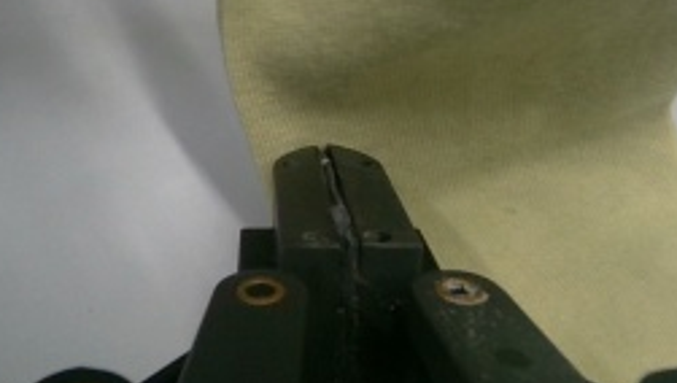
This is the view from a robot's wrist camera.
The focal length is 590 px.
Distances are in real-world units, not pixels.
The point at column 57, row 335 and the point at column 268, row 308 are 63 millimetres apart.
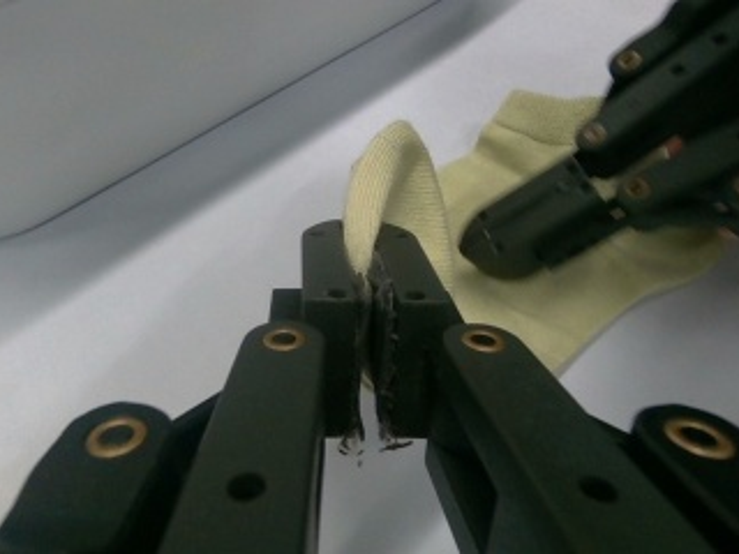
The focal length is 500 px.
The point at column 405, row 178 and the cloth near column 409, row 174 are 2 millimetres apart.
